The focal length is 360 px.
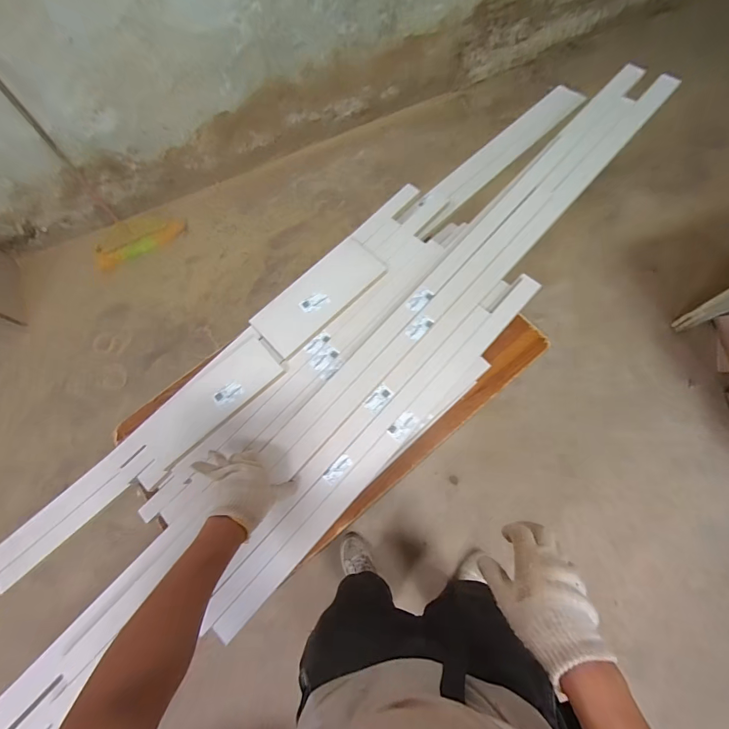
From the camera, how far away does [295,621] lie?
116.7 centimetres

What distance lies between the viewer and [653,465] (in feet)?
4.419

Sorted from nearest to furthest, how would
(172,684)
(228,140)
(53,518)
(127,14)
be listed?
(172,684) → (53,518) → (127,14) → (228,140)

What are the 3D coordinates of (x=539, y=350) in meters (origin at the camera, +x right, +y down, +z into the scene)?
(0.398, -0.032, 0.816)

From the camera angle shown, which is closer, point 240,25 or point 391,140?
point 240,25

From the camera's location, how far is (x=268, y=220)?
174.7cm

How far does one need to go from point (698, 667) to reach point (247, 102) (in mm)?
2628

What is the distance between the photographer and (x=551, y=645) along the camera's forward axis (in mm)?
360

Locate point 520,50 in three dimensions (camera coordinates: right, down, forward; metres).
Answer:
(0.838, -1.680, 1.924)

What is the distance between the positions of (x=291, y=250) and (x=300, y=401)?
118.7 cm

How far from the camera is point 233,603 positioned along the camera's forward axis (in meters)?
0.624

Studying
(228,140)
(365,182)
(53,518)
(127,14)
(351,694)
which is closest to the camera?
(351,694)

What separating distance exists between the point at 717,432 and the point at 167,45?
2428 mm

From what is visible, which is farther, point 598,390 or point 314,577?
point 598,390

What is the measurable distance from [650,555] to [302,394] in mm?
1399

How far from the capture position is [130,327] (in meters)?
1.693

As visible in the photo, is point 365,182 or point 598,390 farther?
point 365,182

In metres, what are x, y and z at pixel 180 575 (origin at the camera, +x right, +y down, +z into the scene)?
(-0.225, 0.258, 0.441)

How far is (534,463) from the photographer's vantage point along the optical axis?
1.376 m

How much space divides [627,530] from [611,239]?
1.214m

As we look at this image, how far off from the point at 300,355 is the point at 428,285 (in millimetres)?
305

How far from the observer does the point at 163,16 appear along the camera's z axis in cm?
118.2

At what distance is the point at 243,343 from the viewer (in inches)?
29.19
